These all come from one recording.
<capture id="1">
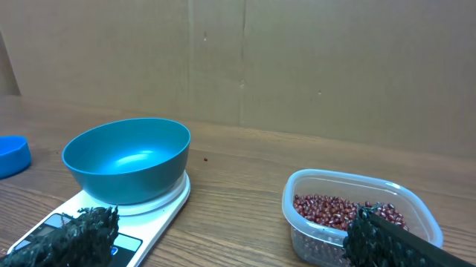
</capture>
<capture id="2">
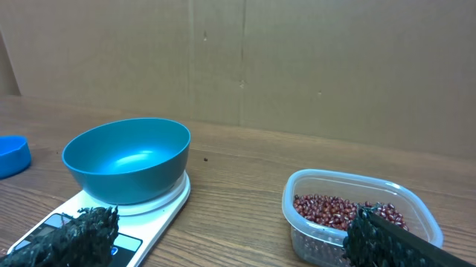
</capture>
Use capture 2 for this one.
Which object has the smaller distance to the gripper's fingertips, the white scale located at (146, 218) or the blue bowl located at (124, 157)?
The white scale.
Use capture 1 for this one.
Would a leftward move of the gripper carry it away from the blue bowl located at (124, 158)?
Nope.
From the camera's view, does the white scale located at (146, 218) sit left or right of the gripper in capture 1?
Left.
